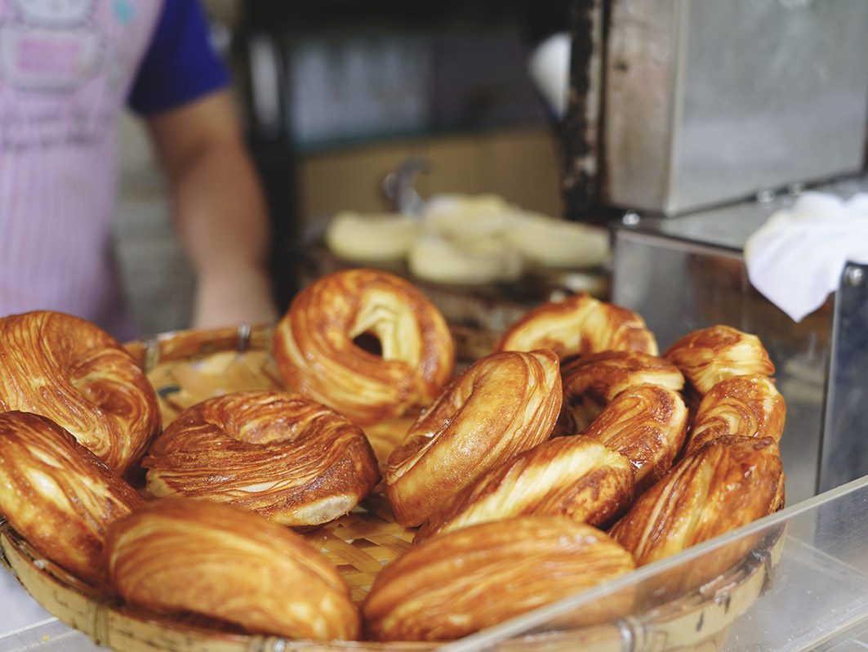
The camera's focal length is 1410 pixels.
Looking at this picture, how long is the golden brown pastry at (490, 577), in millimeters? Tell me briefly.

Estimated 105 mm.

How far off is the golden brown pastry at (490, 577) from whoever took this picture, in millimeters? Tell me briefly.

I'd estimate 543 mm.

